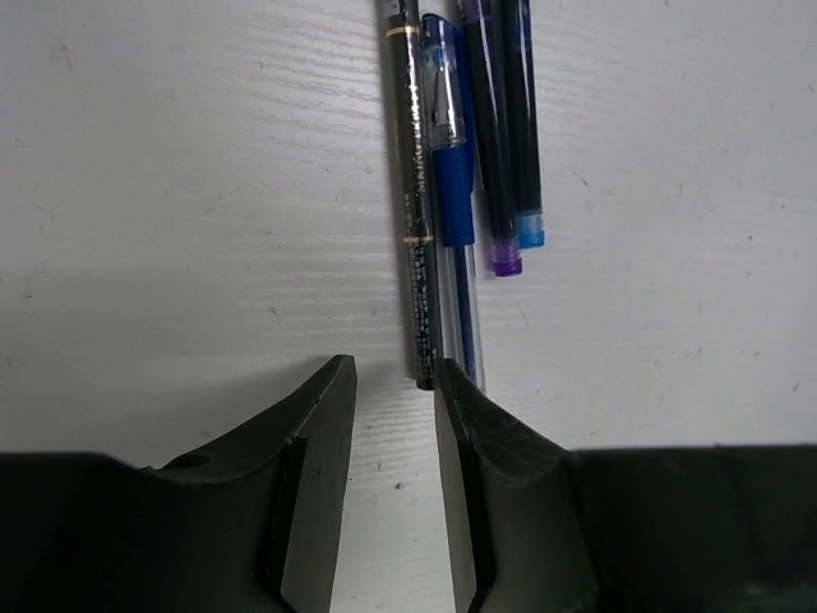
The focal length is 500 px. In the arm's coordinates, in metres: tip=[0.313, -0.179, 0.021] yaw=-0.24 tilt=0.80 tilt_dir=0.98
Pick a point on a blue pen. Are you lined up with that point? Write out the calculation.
Blue pen: at (447, 96)
Going straight down, the gripper lands at: (382, 359)
Gap right in the image ≈ 0.018 m
Gap up in the image ≈ 0.078 m
Image right, in the arm's axes = (cos(yaw), sin(yaw)) = (cos(-0.24), sin(-0.24)) = (0.971, -0.238)
Image up, in the arm's axes = (-sin(yaw), cos(yaw)) = (0.238, 0.971)
Move = gap right * image right + gap up * image up = 0.018 * (0.971, -0.238) + 0.078 * (0.238, 0.971) = (0.036, 0.071) m
Target = tip + move = (0.313, -0.179) + (0.036, 0.071) = (0.349, -0.108) m
Length of the move = sqrt(0.036^2 + 0.071^2) = 0.080 m
Lined up (within 0.02 m)? 0.080 >= 0.02, so no
